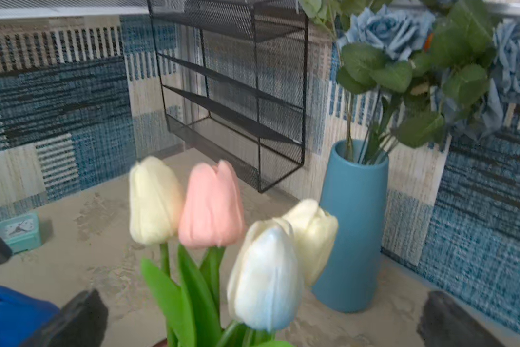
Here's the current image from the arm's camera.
Q: In Hebrew reading order, which of the white tulip at (265, 281) or the cream tulip at (155, 186) would be read last?
A: the cream tulip
Q: From the camera's view, to sweep the vase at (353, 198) away from the gripper, do you sweep to the right?
A: yes
Q: If grasping right here misses the cream tulip at (155, 186), was the gripper too far to the left or right in the camera view?
A: right
Q: If you listed the objects in the order a Hebrew reader scans a line, which comes last, the vase or the white tulip at (265, 281)?
A: the white tulip
Q: For the pink tulip at (213, 212) and the vase to be equally far from the camera by moving only the pink tulip at (213, 212), should the pink tulip at (213, 212) go toward the camera or away from the camera?
A: away from the camera
Q: If the white tulip at (265, 281) and the vase swapped places, would the white tulip at (265, 281) end up closer to the camera than it is now?
A: no
